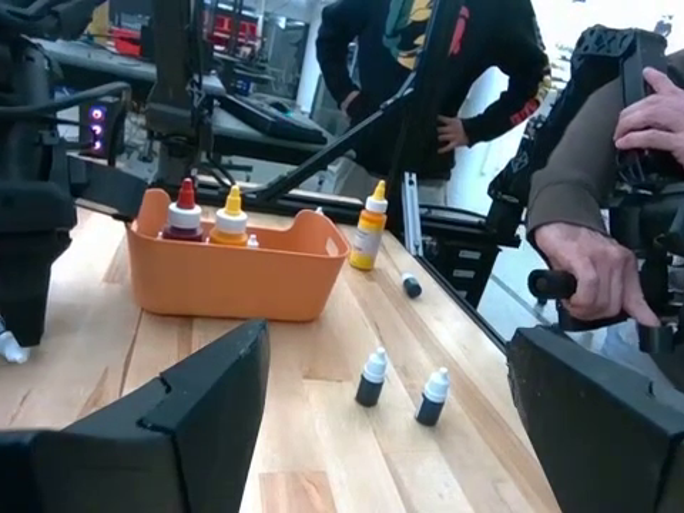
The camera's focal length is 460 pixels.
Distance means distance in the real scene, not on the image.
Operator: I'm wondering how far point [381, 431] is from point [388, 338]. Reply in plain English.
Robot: Approximately 13.0 cm.
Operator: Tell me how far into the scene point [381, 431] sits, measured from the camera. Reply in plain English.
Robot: The camera is 36.8 cm from point [381, 431].
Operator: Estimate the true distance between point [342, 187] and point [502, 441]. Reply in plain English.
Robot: Looks like 65.6 cm.
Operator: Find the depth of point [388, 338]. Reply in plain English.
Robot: 48.5 cm or so.
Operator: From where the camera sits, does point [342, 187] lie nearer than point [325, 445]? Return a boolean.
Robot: False
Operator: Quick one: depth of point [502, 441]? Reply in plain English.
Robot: About 38.8 cm.
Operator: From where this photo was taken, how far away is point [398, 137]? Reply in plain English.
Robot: Roughly 78.9 cm from the viewpoint.
